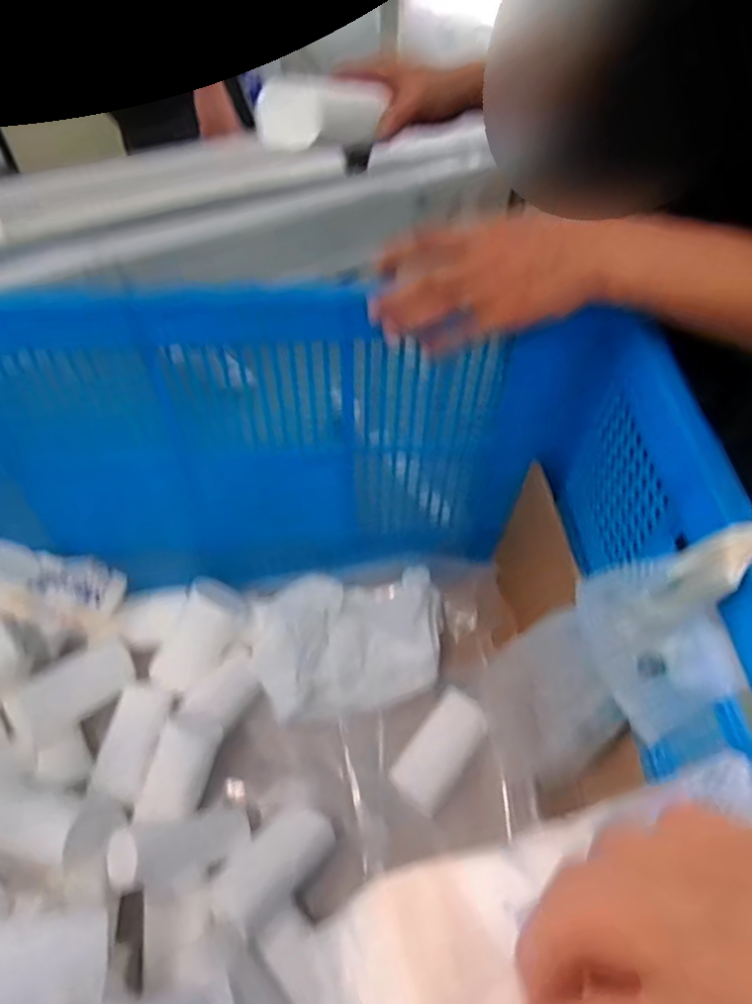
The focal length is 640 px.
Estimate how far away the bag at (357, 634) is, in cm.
80.9
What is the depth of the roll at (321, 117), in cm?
56.0
